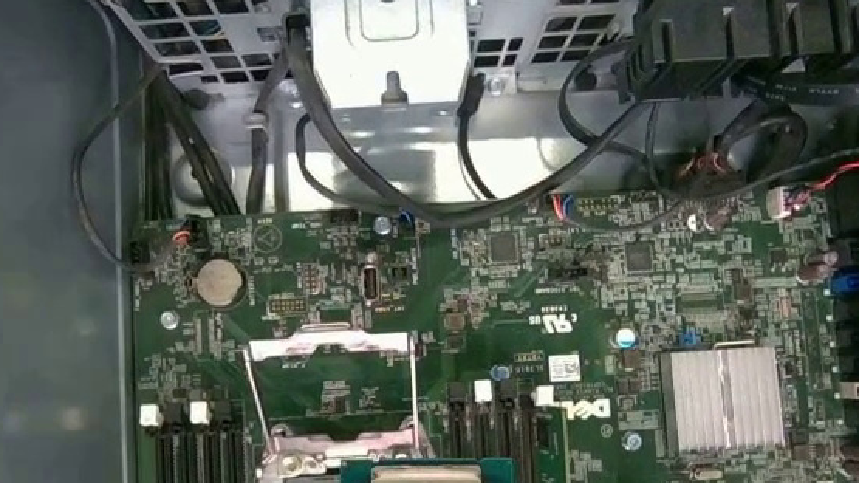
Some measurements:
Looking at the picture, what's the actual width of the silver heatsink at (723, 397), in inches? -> 1.8 inches
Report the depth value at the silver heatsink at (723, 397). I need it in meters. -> 0.248 meters
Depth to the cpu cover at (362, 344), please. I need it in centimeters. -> 25.8 centimeters
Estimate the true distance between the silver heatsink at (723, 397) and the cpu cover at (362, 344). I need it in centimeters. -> 14.9 centimeters
